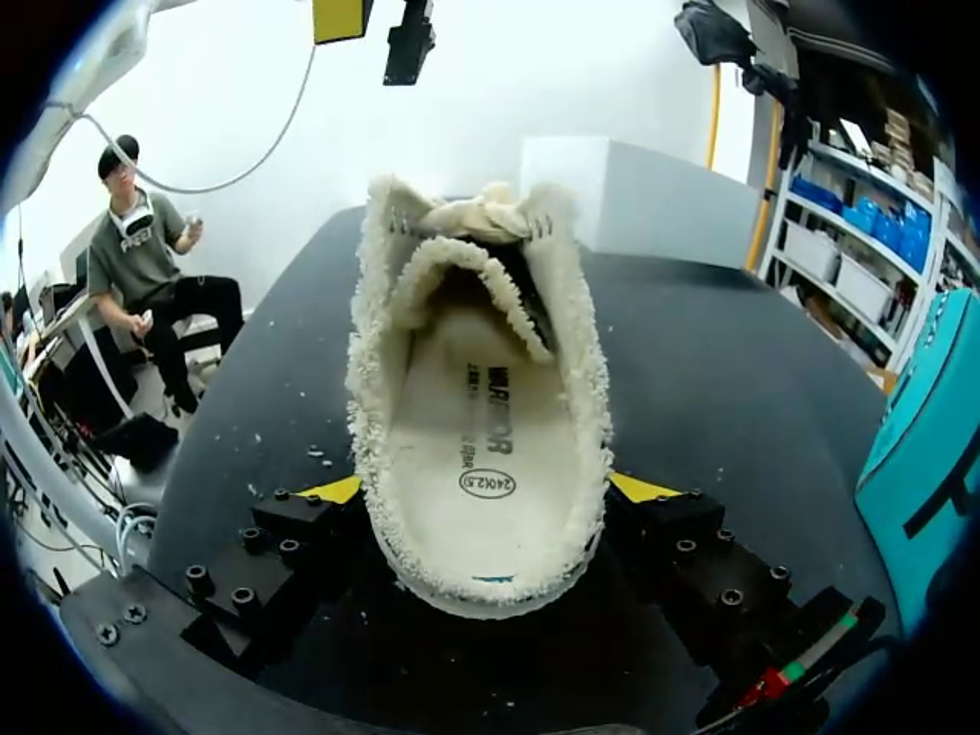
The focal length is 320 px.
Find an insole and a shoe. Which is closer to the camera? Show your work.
Insole: pixel (484, 478), depth: about 9.7 cm
Shoe: pixel (478, 382), depth: about 13.3 cm
Comparison: 9.7 < 13.3
Closer: insole
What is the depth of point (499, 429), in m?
0.115
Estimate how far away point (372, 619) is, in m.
0.077
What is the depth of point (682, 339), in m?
0.216
